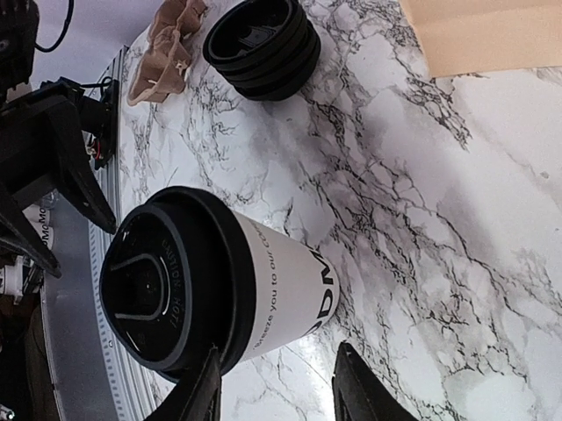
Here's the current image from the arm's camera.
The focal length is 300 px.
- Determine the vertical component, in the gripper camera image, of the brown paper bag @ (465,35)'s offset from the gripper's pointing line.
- Up: 12.1 centimetres
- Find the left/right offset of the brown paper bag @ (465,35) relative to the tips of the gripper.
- Right: 11.3 centimetres
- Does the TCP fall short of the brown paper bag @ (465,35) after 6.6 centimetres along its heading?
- Yes
